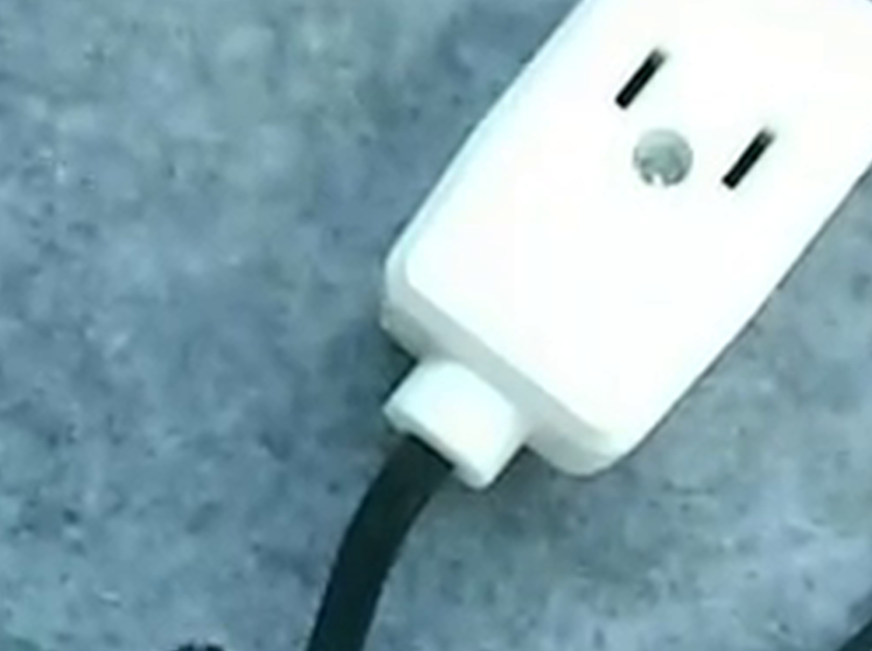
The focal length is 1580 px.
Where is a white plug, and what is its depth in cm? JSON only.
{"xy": [674, 152], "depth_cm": 14.6}
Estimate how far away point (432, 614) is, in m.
0.152
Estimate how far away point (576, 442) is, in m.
0.142
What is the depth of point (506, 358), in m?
0.140
